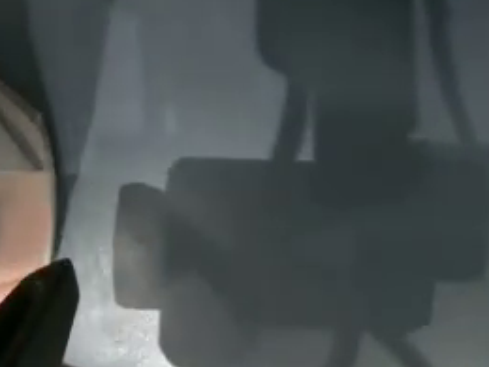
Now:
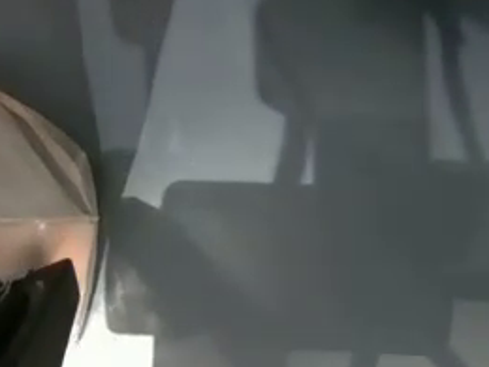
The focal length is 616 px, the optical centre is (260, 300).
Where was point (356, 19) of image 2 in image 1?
out of view
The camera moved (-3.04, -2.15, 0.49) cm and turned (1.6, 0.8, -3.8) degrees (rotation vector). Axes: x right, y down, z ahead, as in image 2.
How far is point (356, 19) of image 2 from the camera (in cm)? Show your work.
In image 1: out of view, so can't triangulate
Depth by eye ~ 14.5 cm
